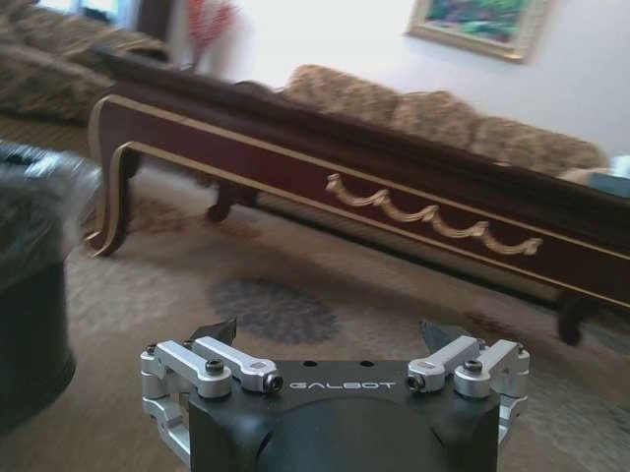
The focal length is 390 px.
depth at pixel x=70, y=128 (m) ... 1.33
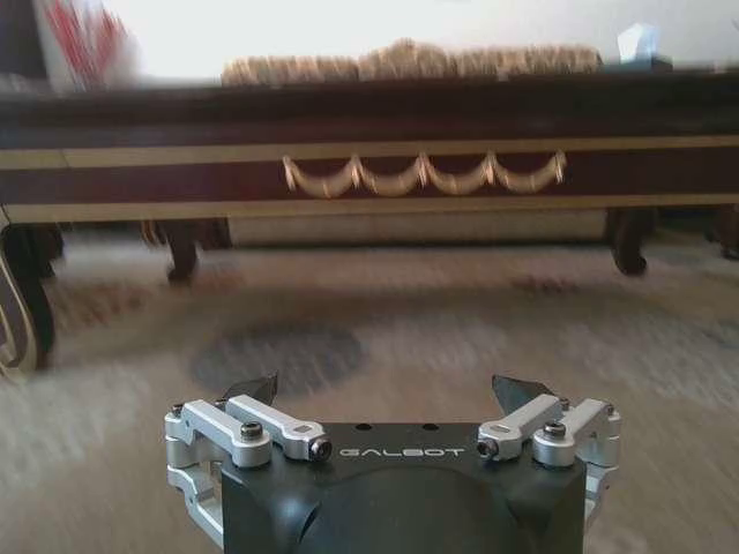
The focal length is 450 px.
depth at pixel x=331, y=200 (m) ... 0.75
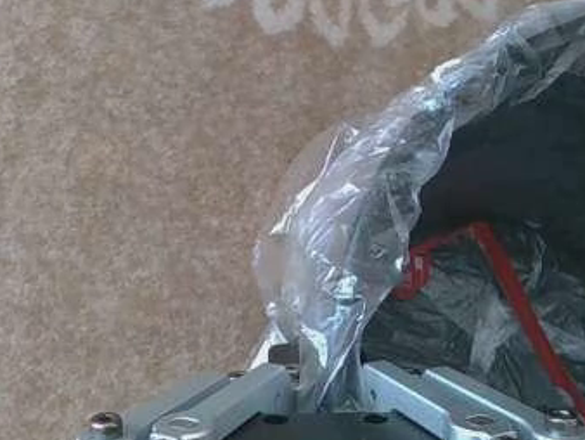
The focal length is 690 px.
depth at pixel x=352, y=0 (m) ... 0.53
